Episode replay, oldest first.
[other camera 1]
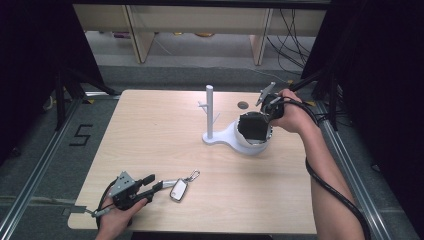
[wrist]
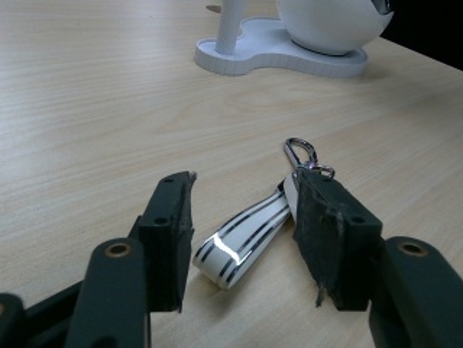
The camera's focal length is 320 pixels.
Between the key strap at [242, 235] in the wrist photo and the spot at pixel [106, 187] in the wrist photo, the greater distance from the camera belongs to the spot at pixel [106, 187] in the wrist photo.
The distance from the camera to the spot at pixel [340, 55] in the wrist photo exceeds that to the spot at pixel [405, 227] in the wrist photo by 193 millimeters.
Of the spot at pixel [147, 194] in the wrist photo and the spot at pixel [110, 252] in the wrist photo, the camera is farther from the spot at pixel [147, 194] in the wrist photo.
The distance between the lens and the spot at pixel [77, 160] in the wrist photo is 176 millimeters.
